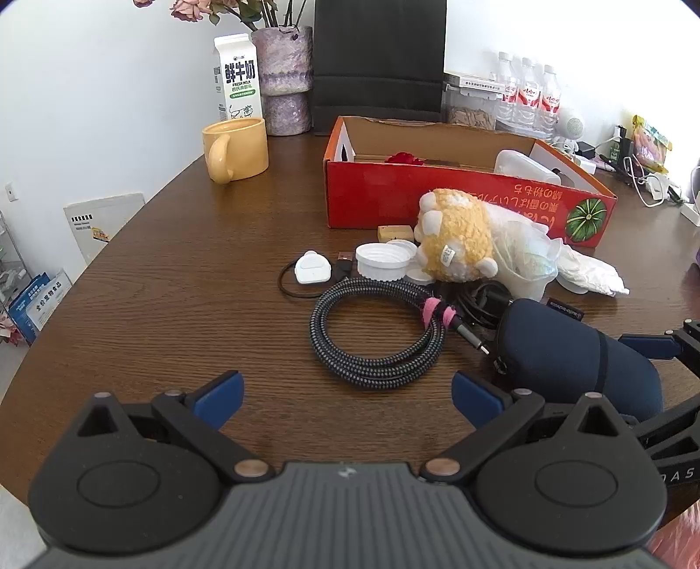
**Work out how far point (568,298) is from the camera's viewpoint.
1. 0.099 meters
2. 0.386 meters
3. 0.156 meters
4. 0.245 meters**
4

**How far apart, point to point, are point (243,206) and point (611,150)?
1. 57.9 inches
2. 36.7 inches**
2

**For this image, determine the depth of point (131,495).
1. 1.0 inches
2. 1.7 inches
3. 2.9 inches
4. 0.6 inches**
2

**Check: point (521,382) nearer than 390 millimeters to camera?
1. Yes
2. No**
1

